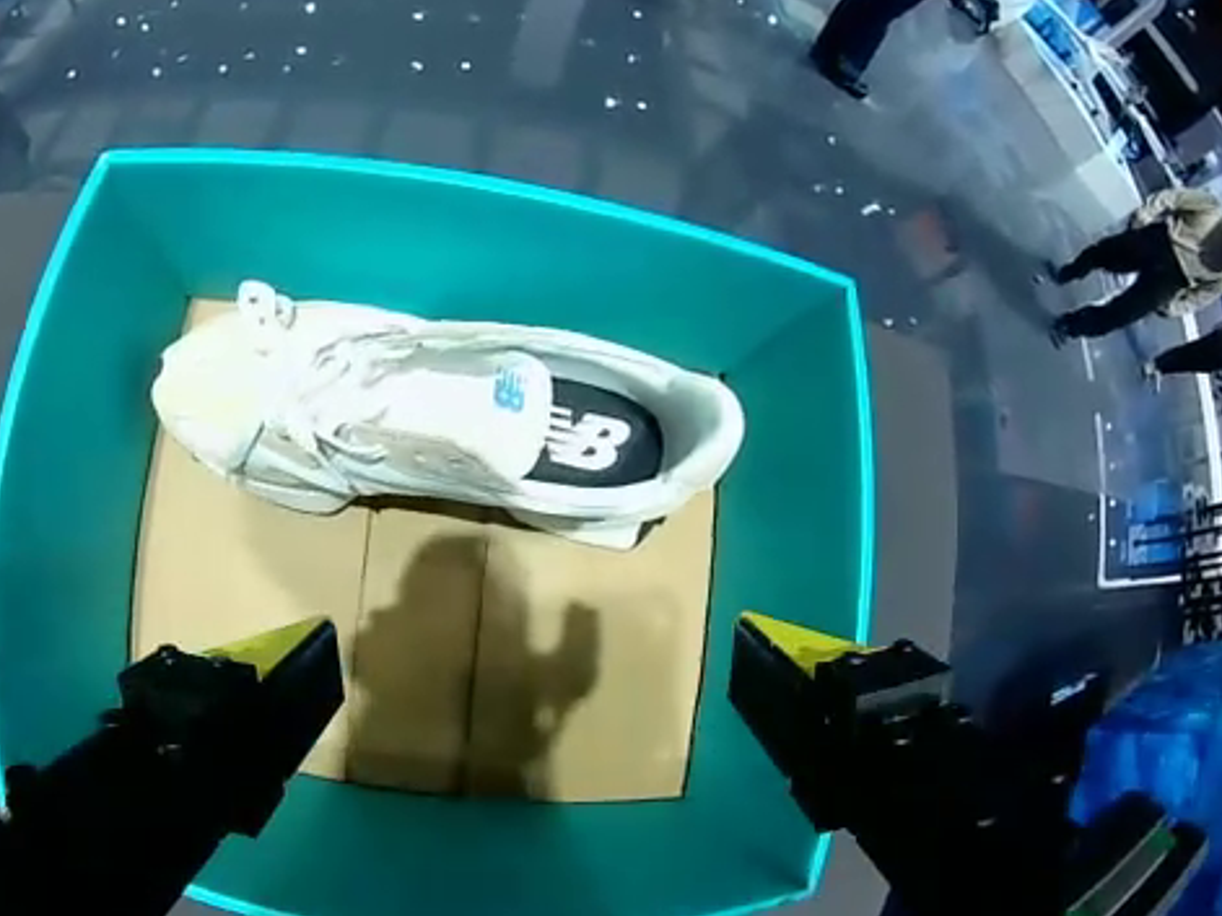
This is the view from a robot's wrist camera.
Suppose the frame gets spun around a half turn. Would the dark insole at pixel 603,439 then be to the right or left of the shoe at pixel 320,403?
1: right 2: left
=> 2
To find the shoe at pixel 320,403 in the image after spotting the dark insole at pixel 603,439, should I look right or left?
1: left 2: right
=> 1
